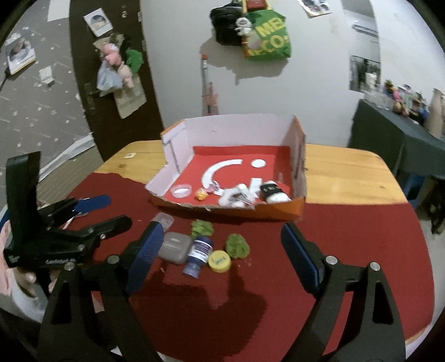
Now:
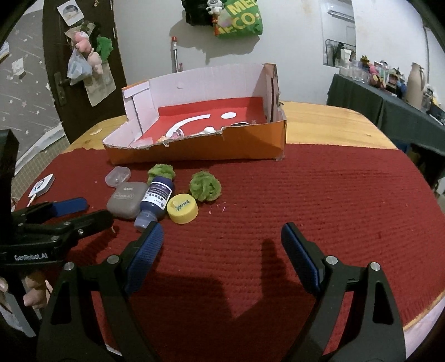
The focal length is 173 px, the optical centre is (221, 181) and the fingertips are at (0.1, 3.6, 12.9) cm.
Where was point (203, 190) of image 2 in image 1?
[236, 252]
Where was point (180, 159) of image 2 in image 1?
[217, 213]
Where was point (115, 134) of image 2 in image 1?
[156, 180]
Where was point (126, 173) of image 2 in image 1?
[170, 220]
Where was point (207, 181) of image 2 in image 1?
[240, 246]
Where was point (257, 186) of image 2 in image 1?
[277, 247]
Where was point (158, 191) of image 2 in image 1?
[202, 249]
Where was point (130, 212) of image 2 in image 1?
[178, 260]
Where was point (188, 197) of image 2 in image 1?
[224, 254]
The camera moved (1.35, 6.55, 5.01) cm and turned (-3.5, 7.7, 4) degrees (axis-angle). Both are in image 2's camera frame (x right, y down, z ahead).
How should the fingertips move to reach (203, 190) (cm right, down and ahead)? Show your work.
Match in image 1: (236, 252)
Lens distortion: too large to triangulate
Depth by eye ≈ 15.3 cm
Right of the camera = (x − centre x) × depth / focal length = (203 − 221) × 15.3 / 173 = -1.6 cm
Down from the camera = (y − centre y) × depth / focal length = (190 − 181) × 15.3 / 173 = 0.8 cm
From the fingertips = (right, down, depth) − fingertips = (-1.6, 0.8, 15.3) − (0.1, 3.6, 12.9) = (-1.7, -2.8, 2.4) cm
Would closing now pinch that exact spot? no
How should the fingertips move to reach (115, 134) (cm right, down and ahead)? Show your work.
Match in image 1: (156, 180)
Lens distortion: too large to triangulate
Depth by eye ≈ 24.8 cm
Right of the camera ≈ -18.2 cm
Down from the camera ≈ -8.0 cm
From the fingertips = (right, down, depth) − fingertips = (-18.2, -8.0, 24.8) − (0.1, 3.6, 12.9) = (-18.3, -11.6, 11.9) cm
Would closing now pinch that exact spot? no
